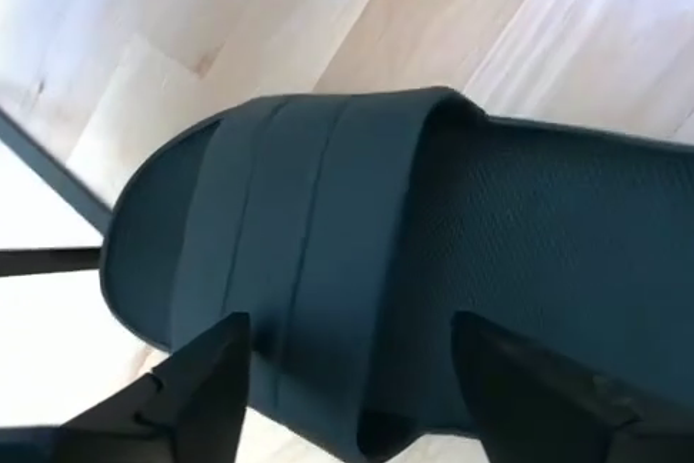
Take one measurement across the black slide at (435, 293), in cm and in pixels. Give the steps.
Actual size ~ 9.0 cm
Edges: (425, 90), (442, 430)
Apparent size = sqrt((442 - 425)**2 + (430 - 90)**2) = 340 px
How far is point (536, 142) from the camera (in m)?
0.123
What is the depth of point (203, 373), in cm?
7.4
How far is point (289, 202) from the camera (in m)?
0.114
